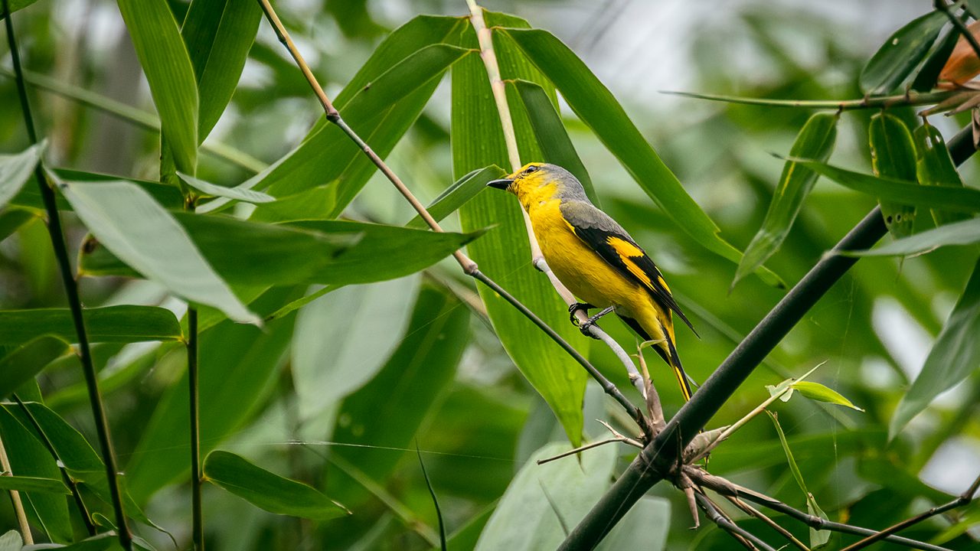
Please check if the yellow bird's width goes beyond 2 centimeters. Yes.
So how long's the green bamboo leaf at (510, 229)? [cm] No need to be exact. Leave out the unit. 20
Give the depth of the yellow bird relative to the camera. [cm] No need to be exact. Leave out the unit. 58
